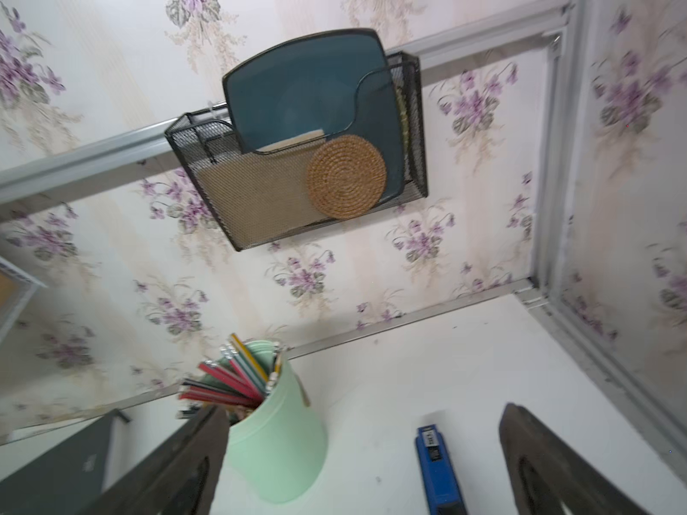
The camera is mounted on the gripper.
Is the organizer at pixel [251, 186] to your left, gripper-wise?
Yep.

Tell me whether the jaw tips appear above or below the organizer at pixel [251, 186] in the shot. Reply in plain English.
The jaw tips appear below the organizer at pixel [251, 186] in the shot.

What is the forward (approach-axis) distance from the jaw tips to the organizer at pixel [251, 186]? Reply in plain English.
The organizer at pixel [251, 186] lies ahead of the gripper tips, along the gripper axis, by 272 mm.

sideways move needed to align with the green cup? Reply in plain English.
The side-to-side move that centers the gripper on the green cup is 89 mm left.

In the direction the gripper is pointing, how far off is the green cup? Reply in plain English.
In the gripper's forward direction, the gap from the tips to the green cup measures 128 mm.

